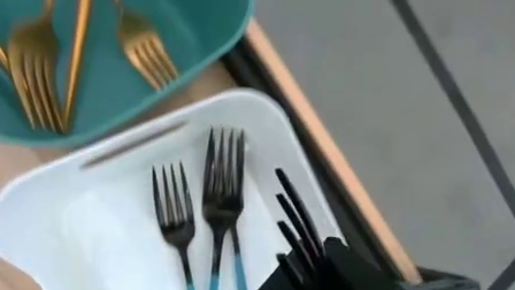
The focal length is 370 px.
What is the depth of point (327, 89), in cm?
126.0
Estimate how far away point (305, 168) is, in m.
0.193
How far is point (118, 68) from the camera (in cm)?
23.8
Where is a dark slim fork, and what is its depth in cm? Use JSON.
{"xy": [176, 219], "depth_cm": 23.9}
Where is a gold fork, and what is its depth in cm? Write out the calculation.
Position in the image: (140, 42)
Endpoints: (119, 40), (150, 23)
Apparent size = sqrt((150 - 119)^2 + (40 - 23)^2) = 35 px
True size ≈ 2.3 cm
Depth = focal length * true size / apparent size = 370 * 2.3 / 35 = 24.3 cm
